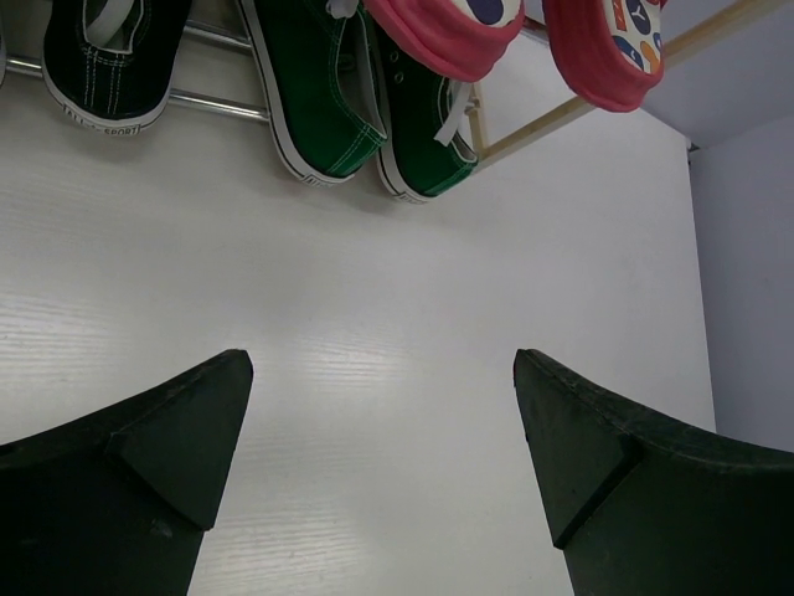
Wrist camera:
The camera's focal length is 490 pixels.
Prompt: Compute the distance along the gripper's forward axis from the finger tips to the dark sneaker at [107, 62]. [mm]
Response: 159 millimetres

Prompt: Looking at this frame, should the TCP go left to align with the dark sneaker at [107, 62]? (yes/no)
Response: yes

